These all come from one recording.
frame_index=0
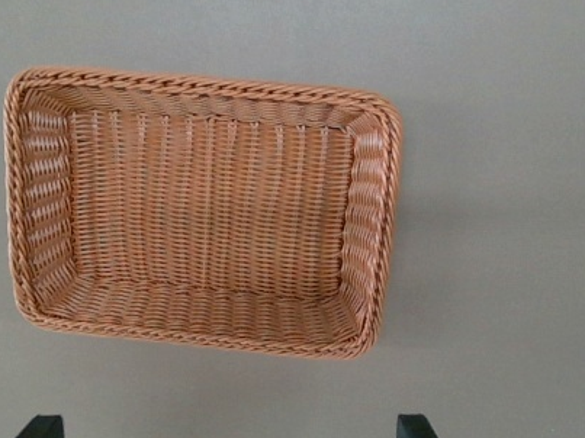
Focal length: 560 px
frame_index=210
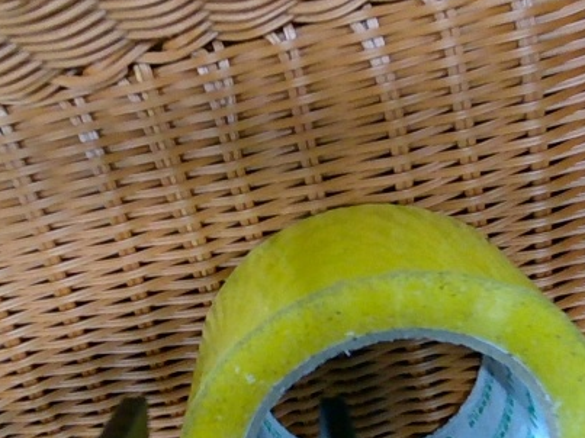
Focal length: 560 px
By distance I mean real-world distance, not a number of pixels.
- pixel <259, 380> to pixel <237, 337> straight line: 1 cm.
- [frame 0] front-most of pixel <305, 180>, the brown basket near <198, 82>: The brown basket near <198, 82>.
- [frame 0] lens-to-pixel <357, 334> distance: 51 cm.
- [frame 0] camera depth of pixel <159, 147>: 53 cm.
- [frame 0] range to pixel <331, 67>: 52 cm.
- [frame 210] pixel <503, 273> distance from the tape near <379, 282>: 3 cm.
